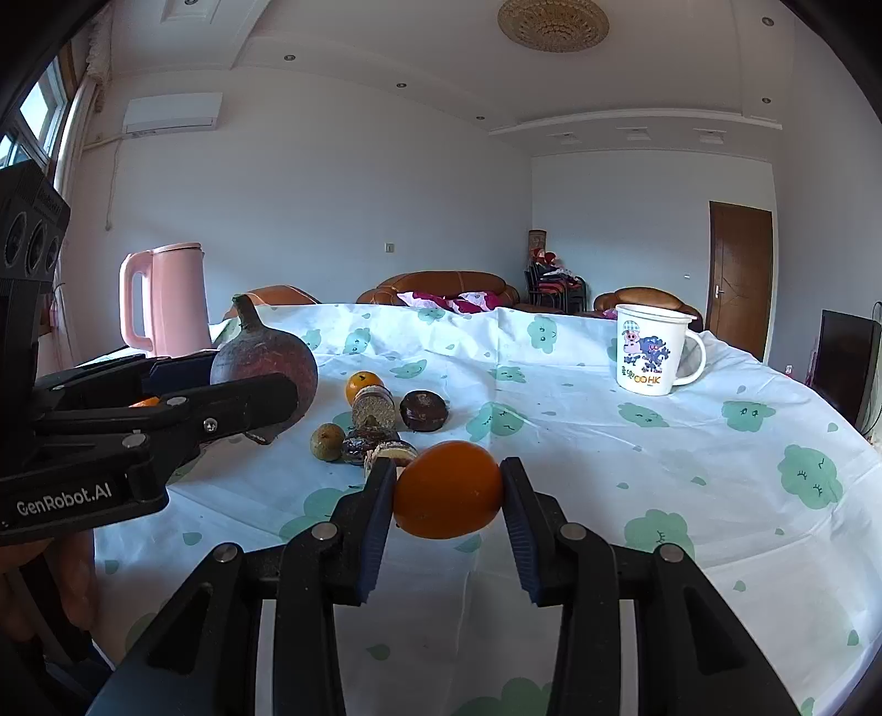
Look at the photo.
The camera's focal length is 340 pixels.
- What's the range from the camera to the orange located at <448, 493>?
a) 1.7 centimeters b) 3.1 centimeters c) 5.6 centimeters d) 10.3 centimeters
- d)
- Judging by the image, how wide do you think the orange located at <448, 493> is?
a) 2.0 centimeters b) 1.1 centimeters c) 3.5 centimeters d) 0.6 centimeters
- c)
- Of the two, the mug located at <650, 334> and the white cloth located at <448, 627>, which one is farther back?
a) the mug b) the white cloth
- a)
